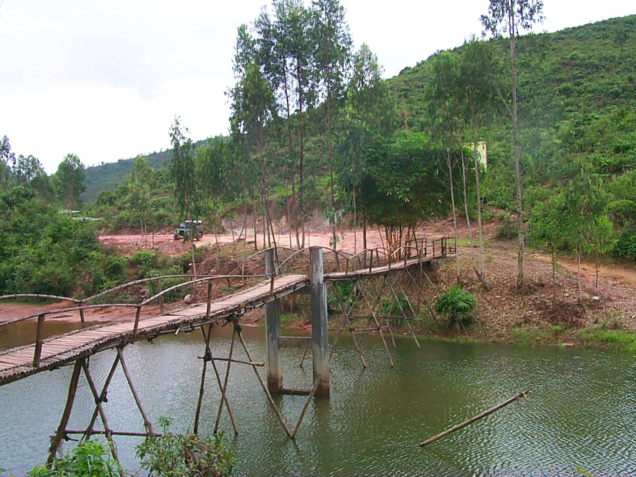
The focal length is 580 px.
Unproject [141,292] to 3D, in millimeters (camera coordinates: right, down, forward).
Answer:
(-9113, 2798, 29757)

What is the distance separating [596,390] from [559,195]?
32.5ft

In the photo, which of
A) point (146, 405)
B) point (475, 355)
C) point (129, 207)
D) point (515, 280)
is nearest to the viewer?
point (146, 405)

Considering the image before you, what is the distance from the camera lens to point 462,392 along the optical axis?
14117mm

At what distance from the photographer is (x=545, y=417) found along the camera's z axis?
489 inches

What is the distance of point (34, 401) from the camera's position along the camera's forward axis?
1390 cm

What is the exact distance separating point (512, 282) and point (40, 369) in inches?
732

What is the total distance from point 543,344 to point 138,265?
21719 mm

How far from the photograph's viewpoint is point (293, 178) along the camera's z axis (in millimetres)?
29921

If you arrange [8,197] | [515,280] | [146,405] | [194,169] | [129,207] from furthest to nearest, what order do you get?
[129,207], [8,197], [194,169], [515,280], [146,405]

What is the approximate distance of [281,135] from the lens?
87.5 ft

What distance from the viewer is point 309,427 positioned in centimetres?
1207

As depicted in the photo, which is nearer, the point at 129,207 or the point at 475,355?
the point at 475,355

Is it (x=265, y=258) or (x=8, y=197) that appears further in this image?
(x=8, y=197)

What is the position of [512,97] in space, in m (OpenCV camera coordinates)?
(7.20, -5.23, 21.59)

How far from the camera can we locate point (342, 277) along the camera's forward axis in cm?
1533

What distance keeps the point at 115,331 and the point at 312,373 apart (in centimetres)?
744

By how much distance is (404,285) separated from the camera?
78.9 feet

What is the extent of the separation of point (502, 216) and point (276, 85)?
555 inches

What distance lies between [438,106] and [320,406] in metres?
13.0

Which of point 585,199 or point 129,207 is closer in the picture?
point 585,199

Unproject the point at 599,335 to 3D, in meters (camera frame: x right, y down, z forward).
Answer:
(8.90, 3.07, 18.46)

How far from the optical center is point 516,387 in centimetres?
1442
